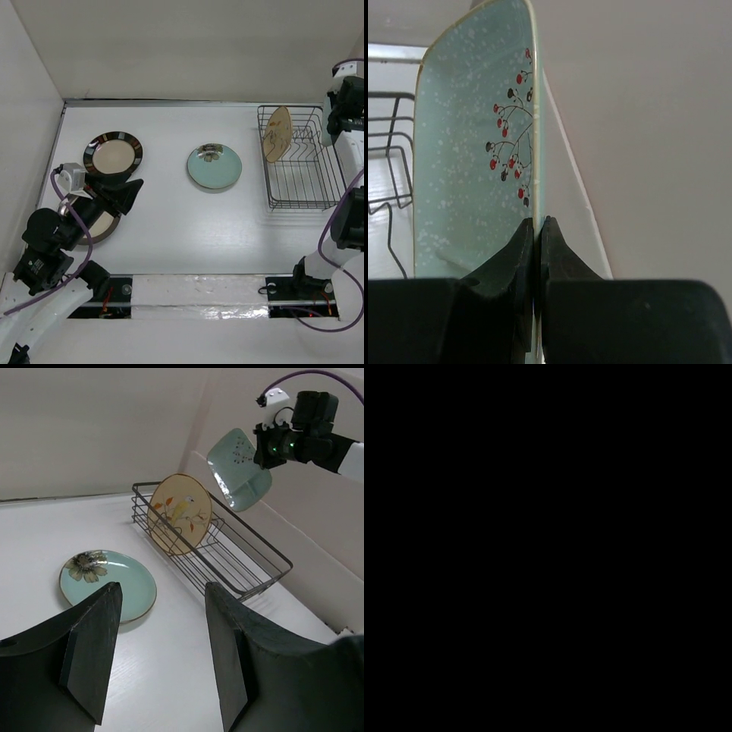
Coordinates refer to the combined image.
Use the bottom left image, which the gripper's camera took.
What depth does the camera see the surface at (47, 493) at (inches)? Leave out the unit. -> 30.6
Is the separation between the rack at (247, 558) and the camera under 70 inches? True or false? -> True.
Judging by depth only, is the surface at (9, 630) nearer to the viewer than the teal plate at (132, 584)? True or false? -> True.
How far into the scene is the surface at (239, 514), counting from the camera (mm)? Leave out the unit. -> 980
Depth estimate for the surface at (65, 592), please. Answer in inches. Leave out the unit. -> 21.4
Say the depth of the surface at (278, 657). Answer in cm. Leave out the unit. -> 4.7
